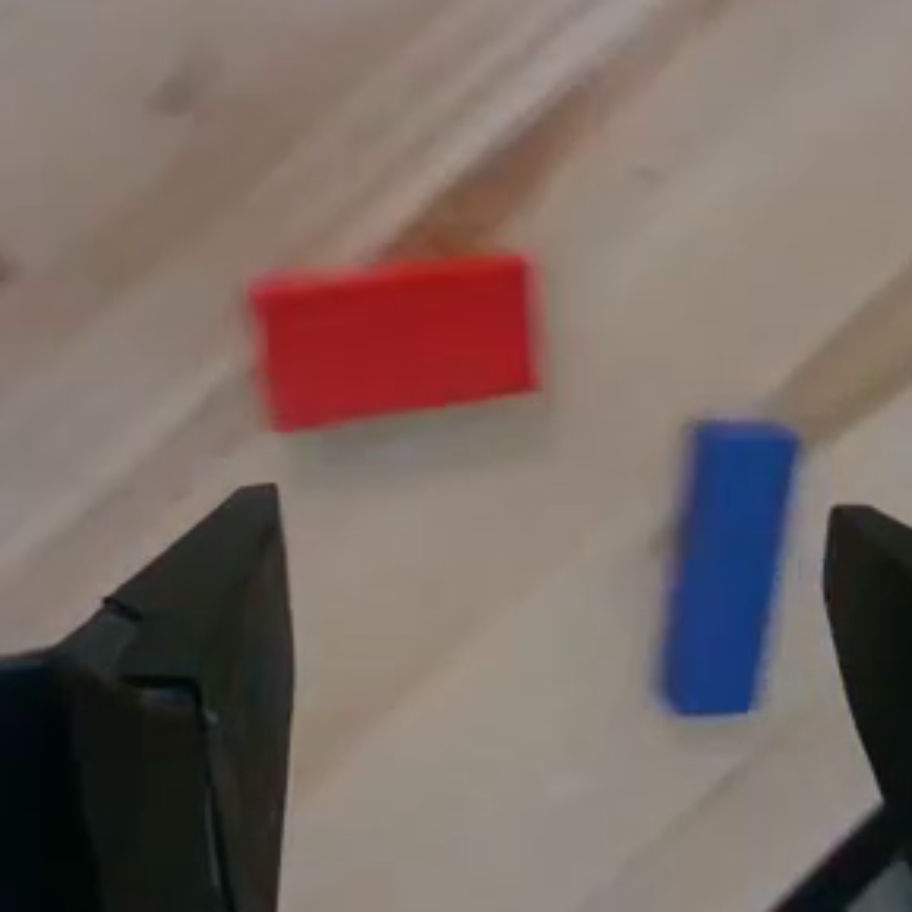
The real width of the red block at pixel 389,339 is roughly 1.2 inches.
Physically, the red block at pixel 389,339 is about 2.3 inches in length.
Of the two, the blue bar block at pixel 746,449 and the red block at pixel 389,339, the one nearest the camera is the red block.
The width of the blue bar block at pixel 746,449 is 1.1 inches.
